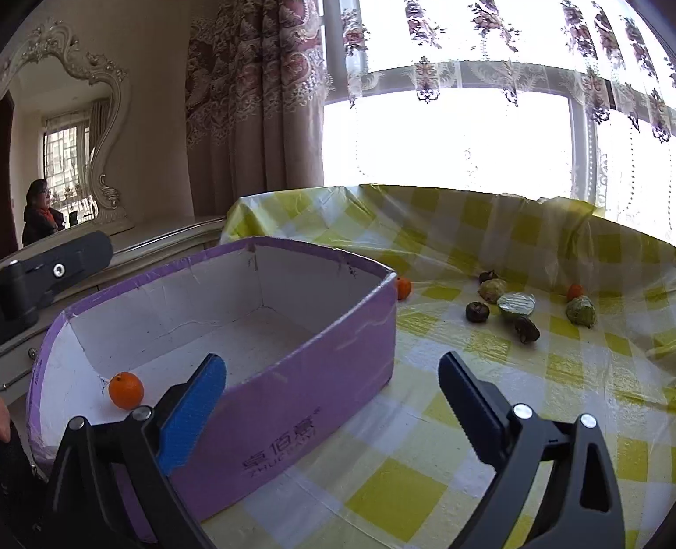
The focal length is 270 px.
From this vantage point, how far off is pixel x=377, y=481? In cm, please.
About 16.1 cm from the camera.

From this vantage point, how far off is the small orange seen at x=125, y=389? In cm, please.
About 20.3 cm from the camera.

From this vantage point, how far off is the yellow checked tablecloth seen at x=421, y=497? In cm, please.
About 14.2 cm from the camera.

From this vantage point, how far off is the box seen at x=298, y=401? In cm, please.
About 15.3 cm from the camera.

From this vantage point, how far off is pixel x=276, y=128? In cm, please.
About 52.7 cm from the camera.

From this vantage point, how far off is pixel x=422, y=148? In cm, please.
About 56.1 cm from the camera.

